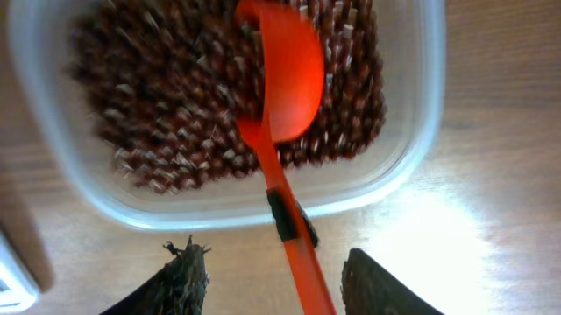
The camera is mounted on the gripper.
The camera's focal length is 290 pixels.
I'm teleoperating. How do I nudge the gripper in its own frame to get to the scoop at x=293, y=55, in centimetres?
Right 0.6 centimetres, up 6.0 centimetres and forward 5.8 centimetres.
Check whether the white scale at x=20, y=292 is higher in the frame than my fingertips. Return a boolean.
False.
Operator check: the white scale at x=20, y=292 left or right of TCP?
Left.
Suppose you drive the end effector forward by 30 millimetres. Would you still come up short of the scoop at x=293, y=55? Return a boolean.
True
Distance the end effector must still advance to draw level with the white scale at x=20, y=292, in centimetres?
Around 8.9 centimetres.
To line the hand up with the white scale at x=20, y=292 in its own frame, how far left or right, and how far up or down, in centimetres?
Left 20.9 centimetres and down 12.4 centimetres.
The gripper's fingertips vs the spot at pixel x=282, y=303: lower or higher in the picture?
Higher.
